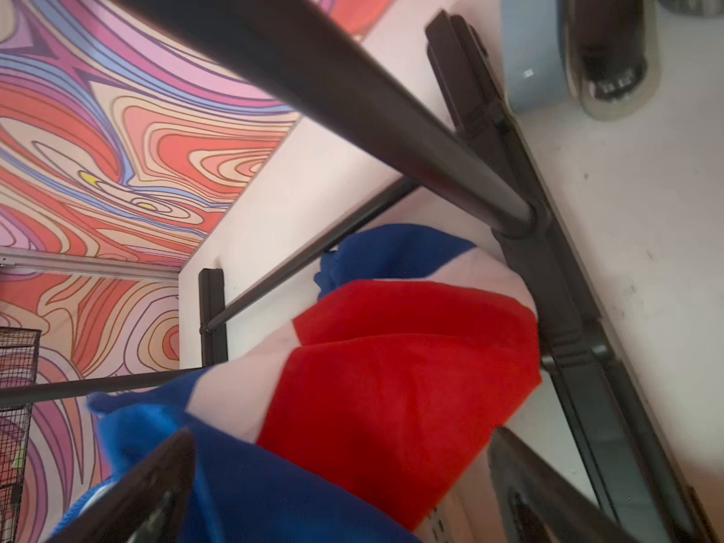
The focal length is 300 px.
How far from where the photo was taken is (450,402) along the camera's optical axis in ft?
0.514

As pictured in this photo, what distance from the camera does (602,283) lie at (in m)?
0.208

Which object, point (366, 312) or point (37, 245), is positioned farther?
point (37, 245)

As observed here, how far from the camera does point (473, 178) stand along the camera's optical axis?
0.140 meters

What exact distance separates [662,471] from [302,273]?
1.217ft

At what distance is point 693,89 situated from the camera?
191 millimetres

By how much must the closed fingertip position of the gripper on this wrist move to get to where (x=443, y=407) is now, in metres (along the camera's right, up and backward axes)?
(0.046, -0.013, -0.061)

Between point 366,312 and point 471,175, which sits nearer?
point 471,175

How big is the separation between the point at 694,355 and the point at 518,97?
7.02 inches

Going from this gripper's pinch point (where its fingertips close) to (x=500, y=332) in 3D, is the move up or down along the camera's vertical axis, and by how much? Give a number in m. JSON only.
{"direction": "up", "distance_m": 0.020}

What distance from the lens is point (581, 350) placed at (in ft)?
0.597

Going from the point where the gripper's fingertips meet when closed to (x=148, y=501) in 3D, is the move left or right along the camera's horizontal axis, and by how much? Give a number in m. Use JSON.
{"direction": "left", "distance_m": 0.042}

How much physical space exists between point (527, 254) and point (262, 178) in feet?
1.564

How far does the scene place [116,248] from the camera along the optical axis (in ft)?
2.362

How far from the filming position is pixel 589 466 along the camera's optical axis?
17.4cm

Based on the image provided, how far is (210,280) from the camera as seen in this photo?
1.967 feet

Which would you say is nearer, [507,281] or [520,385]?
[520,385]

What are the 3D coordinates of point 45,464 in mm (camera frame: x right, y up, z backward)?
(-640, -363, -573)

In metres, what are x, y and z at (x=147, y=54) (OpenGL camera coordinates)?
(-0.284, 0.269, -0.384)

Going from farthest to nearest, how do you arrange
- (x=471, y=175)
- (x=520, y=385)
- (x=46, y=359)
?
1. (x=46, y=359)
2. (x=520, y=385)
3. (x=471, y=175)

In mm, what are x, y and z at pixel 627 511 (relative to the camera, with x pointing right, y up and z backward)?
(132, -112, -161)

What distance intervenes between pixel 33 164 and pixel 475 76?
0.686 metres

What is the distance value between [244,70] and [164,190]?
65.0cm

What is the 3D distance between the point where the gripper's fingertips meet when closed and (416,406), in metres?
0.069

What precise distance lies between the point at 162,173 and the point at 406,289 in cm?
58.2

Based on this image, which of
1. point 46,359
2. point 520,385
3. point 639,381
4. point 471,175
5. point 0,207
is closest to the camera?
point 471,175

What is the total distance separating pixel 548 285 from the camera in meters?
0.196
